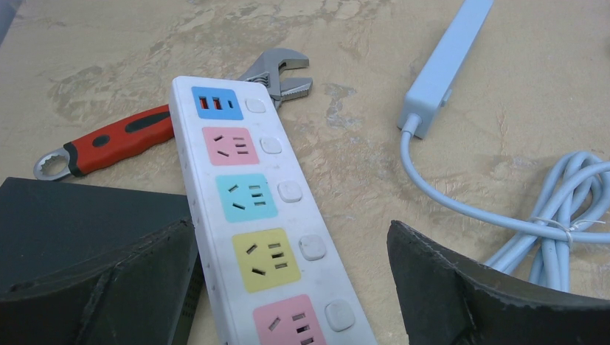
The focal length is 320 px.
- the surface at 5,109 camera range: 302 mm
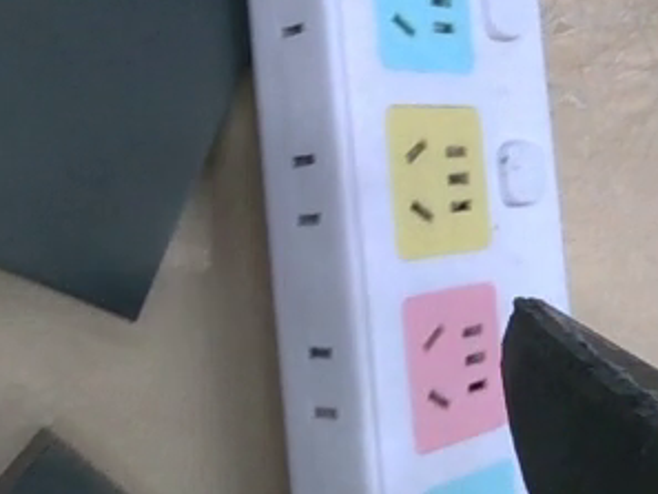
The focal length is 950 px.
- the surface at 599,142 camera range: 286 mm
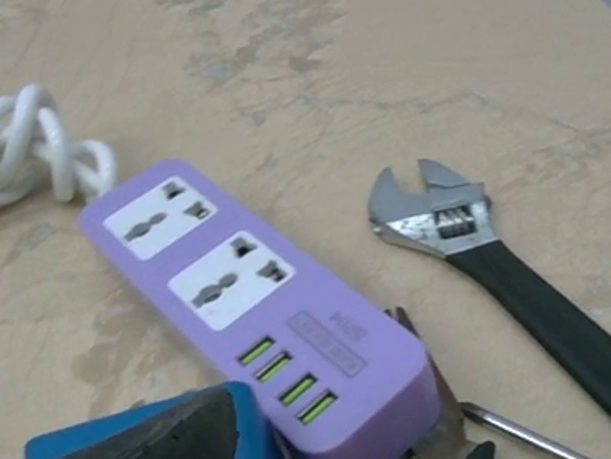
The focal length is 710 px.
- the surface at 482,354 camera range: 250 mm
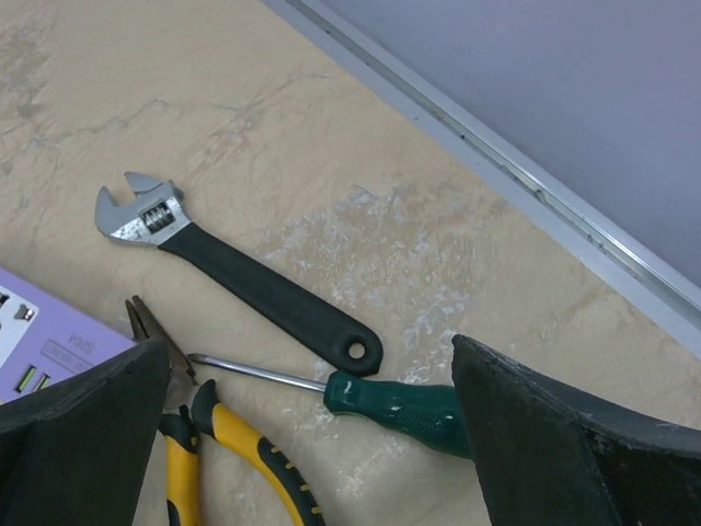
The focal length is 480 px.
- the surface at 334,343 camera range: 225 mm
